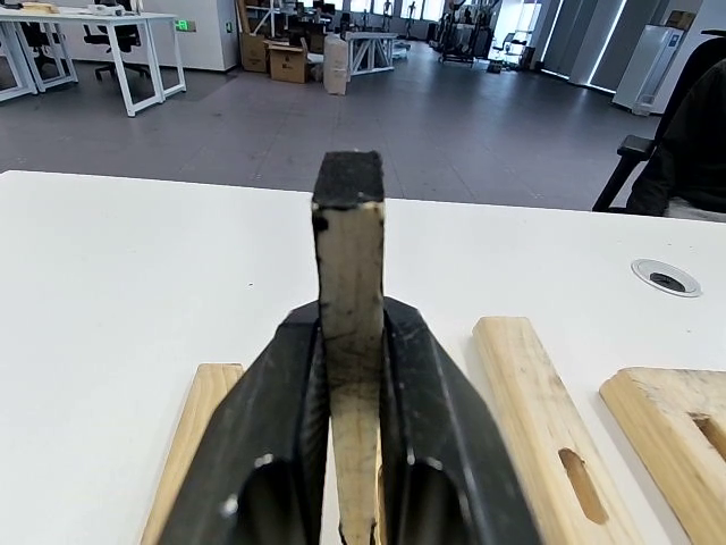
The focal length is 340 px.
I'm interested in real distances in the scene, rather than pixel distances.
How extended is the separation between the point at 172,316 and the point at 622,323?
1.090ft

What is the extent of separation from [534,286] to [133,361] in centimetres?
30.0

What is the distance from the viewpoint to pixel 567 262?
1.084ft

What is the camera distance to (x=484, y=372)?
0.217 metres

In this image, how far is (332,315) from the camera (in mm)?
66

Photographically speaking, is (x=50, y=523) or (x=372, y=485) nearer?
(x=372, y=485)

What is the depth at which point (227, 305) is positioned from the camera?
0.241m

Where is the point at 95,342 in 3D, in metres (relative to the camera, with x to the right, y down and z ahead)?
(-0.161, 0.032, 0.208)

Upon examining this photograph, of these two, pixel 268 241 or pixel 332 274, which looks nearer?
pixel 332 274

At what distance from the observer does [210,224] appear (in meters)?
0.320

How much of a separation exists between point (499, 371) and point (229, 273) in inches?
8.08

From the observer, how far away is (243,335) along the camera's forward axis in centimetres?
22.2

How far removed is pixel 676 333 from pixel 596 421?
0.449 ft

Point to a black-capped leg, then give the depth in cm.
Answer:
[348,342], 6.9 cm

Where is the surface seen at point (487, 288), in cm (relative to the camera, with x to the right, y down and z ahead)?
(10.4, 0.0, 28.7)

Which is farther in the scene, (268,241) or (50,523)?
(268,241)

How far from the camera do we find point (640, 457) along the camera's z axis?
17.9cm

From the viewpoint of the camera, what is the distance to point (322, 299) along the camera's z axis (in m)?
0.065
